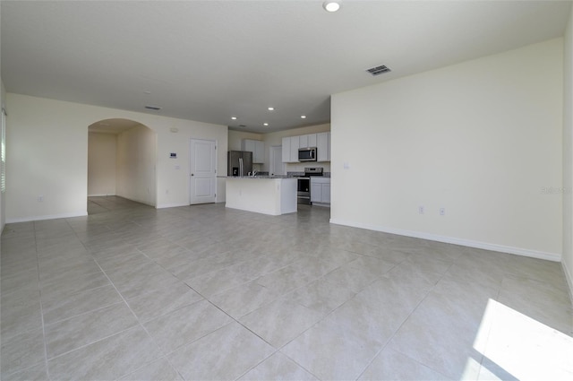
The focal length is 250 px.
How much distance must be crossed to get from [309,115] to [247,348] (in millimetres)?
6053

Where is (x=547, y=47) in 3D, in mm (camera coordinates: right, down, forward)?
(3070, -1685, 2916)

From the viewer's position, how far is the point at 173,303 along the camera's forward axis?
1907 millimetres

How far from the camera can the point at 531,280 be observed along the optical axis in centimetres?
238

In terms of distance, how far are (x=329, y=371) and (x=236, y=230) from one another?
3270 millimetres

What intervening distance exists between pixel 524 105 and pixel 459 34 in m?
1.24

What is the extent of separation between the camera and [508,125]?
124 inches

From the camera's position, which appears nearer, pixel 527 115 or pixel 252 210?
pixel 527 115

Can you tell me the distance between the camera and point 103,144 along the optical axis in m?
10.0

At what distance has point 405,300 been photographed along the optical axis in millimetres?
1960

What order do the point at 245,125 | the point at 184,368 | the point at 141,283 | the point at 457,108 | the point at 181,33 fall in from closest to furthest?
the point at 184,368 → the point at 141,283 → the point at 181,33 → the point at 457,108 → the point at 245,125

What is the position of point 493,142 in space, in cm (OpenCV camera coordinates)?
(272, -62, 325)

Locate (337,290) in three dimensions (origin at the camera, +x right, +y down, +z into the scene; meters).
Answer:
(0.44, 0.86, 2.12)

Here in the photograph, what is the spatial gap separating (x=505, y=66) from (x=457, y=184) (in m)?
1.57

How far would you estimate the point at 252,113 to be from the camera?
6.46 m

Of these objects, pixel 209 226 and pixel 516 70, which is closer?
pixel 516 70

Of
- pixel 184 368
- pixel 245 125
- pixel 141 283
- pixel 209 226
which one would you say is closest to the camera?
pixel 184 368

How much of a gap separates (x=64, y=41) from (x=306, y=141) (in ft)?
19.6

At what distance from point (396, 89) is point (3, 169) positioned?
21.7 feet

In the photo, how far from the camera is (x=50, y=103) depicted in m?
5.21

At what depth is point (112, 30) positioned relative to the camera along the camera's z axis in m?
2.73

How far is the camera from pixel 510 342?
149 cm

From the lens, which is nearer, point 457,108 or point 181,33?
point 181,33
